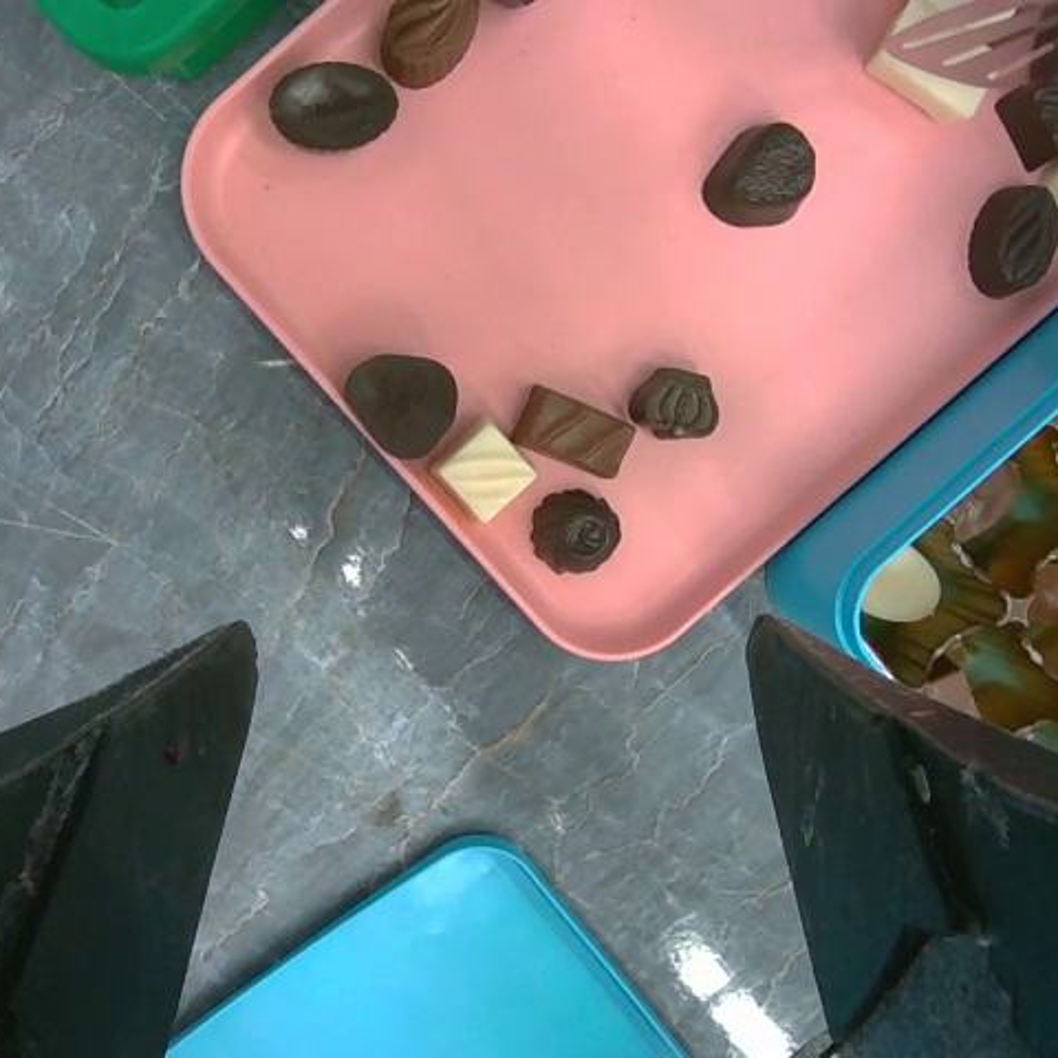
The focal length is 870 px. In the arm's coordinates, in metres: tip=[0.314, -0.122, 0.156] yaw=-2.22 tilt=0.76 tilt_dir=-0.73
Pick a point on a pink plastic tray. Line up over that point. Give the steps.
Pink plastic tray: pixel (525, 236)
Spot straight below the gripper: (474, 540)
Offset right in the image ≈ 0.017 m
Offset up in the image ≈ 0.096 m
Image right, in the arm's axes = (cos(yaw), sin(yaw)) = (cos(-2.22), sin(-2.22)) = (-0.605, -0.797)
Image up, in the arm's axes = (-sin(yaw), cos(yaw)) = (0.797, -0.605)
Move = offset right × image right + offset up × image up = 0.017 × (-0.605, -0.797) + 0.096 × (0.797, -0.605) = (0.066, -0.072) m
New position = tip + move = (0.314, -0.122) + (0.066, -0.072) = (0.380, -0.194) m
Length of the move = √(0.066² + (-0.072)²) = 0.098 m
Lined up already (within 0.02 m)? 0.098 ≥ 0.02, so no
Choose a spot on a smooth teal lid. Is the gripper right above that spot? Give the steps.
Smooth teal lid: pixel (461, 964)
Spot straight below the gripper: (474, 540)
Offset right in the image ≈ -0.006 m
Offset up in the image ≈ -0.159 m
Image right, in the arm's axes = (cos(yaw), sin(yaw)) = (cos(-2.22), sin(-2.22)) = (-0.605, -0.797)
Image up, in the arm's axes = (-sin(yaw), cos(yaw)) = (0.797, -0.605)
Move = offset right × image right + offset up × image up = -0.006 × (-0.605, -0.797) + (-0.159) × (0.797, -0.605) = (-0.123, 0.101) m
New position = tip + move = (0.314, -0.122) + (-0.123, 0.101) = (0.191, -0.021) m
Length of the move = √((-0.123)² + 0.101²) = 0.159 m
Lined up (within 0.02 m)? 0.159 ≥ 0.02, so no
